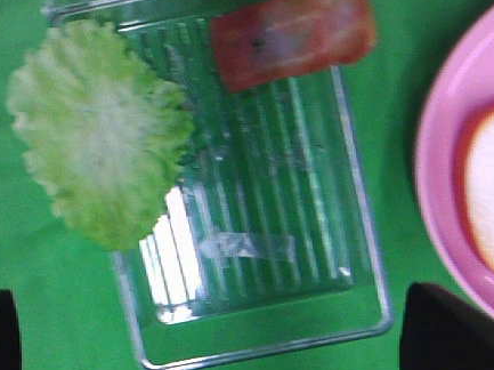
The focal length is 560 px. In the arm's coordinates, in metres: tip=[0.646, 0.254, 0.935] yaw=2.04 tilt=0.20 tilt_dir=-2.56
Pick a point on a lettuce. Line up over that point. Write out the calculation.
Lettuce: at (99, 146)
Going straight down, the gripper lands at: (210, 174)
Gap right in the picture ≈ -0.056 m
Gap up in the picture ≈ 0.020 m
Picture right, in the arm's axes = (cos(yaw), sin(yaw)) = (cos(2.04), sin(2.04)) = (-0.452, 0.892)
Picture up, in the arm's axes = (-sin(yaw), cos(yaw)) = (-0.892, -0.452)
Move = gap right * picture right + gap up * picture up = -0.056 * (-0.452, 0.892) + 0.020 * (-0.892, -0.452) = (0.007, -0.059) m
Goal = tip + move = (0.646, 0.254) + (0.007, -0.059) = (0.653, 0.195) m
Distance to move = sqrt(0.007^2 + (-0.059)^2) = 0.059 m
Lined up before moving (within 0.02 m)? 0.059 >= 0.02, so no
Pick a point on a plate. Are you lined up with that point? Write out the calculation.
Plate: at (440, 158)
Going straight down, the gripper lands at: (210, 174)
Gap right in the picture ≈ 0.127 m
Gap up in the picture ≈ 0.014 m
Picture right, in the arm's axes = (cos(yaw), sin(yaw)) = (cos(2.04), sin(2.04)) = (-0.452, 0.892)
Picture up, in the arm's axes = (-sin(yaw), cos(yaw)) = (-0.892, -0.452)
Move = gap right * picture right + gap up * picture up = 0.127 * (-0.452, 0.892) + 0.014 * (-0.892, -0.452) = (-0.070, 0.107) m
Goal = tip + move = (0.646, 0.254) + (-0.070, 0.107) = (0.576, 0.361) m
Distance to move = sqrt((-0.070)^2 + 0.107^2) = 0.128 m
Lined up (within 0.02 m)? 0.128 >= 0.02, so no
